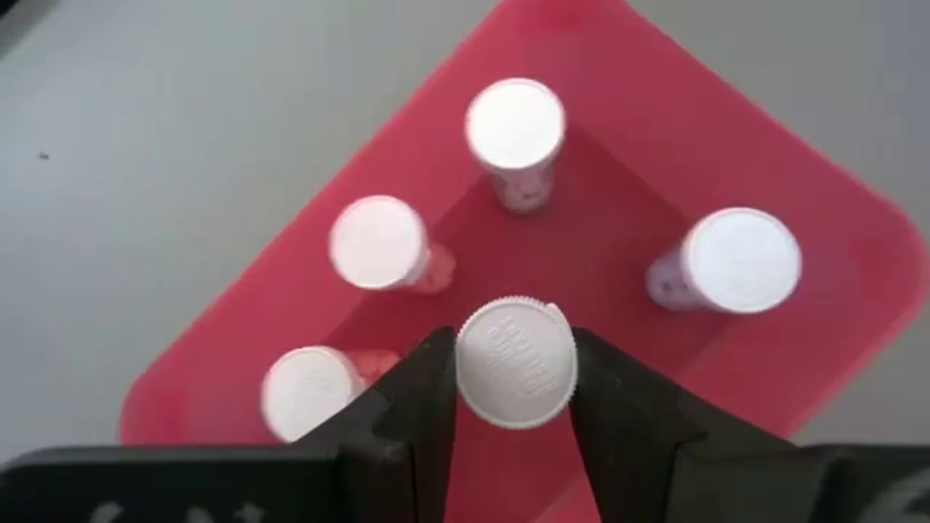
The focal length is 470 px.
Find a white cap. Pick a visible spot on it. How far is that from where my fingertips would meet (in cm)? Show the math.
Where the fingertips would meet: pixel (512, 348), depth ~ 11.0 cm
White cap: pixel (516, 414), depth ~ 9.5 cm
Forward = object depth - fingertip depth = 9.5 - 11.0 = -1.5 cm
Right of the fingertips ~ -0.1 cm
Down from the fingertips ~ 1.1 cm
Straight-line distance = sqrt(forward**2 + right**2 + down**2) = sqrt((-1.5)**2 + (-0.1)**2 + 1.1**2) = 1.9 cm
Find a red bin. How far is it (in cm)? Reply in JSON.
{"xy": [625, 102], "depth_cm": 15.5}
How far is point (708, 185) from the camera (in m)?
0.156
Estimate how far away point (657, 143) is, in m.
0.160
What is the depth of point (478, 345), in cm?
9.8
